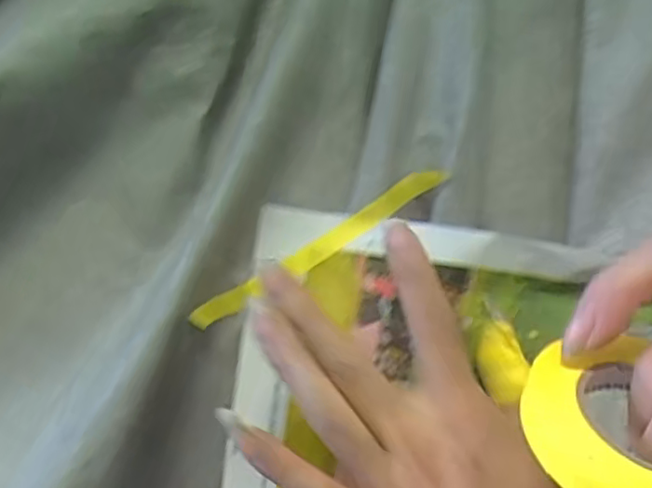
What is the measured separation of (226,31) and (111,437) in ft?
0.626

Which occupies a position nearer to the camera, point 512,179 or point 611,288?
point 611,288

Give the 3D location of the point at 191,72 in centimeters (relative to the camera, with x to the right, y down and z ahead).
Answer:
(-6.2, -7.9, 29.7)

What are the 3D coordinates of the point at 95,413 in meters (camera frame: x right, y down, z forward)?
(-0.098, 0.072, 0.275)

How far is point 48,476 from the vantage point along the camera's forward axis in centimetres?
27.2

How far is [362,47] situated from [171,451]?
0.215m

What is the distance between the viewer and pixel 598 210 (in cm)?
31.7

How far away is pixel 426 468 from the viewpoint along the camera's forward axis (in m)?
0.250

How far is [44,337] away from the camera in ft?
0.951

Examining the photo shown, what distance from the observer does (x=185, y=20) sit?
0.290 metres

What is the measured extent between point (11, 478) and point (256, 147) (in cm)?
17.6

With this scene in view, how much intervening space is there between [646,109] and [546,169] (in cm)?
5.5

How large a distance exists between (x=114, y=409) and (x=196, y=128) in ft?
0.430

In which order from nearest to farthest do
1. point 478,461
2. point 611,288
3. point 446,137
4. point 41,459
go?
1. point 611,288
2. point 478,461
3. point 41,459
4. point 446,137

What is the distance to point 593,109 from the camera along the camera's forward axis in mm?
322

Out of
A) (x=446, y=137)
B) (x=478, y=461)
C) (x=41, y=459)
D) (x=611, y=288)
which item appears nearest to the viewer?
(x=611, y=288)

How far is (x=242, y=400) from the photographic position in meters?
0.294

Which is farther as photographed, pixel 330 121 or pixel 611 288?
pixel 330 121

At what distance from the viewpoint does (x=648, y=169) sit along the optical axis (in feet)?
1.042

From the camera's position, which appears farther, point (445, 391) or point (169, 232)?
point (169, 232)

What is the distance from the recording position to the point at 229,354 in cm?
30.7

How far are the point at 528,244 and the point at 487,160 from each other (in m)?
0.047

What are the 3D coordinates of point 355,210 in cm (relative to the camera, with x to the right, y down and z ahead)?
(1.4, -1.6, 30.5)
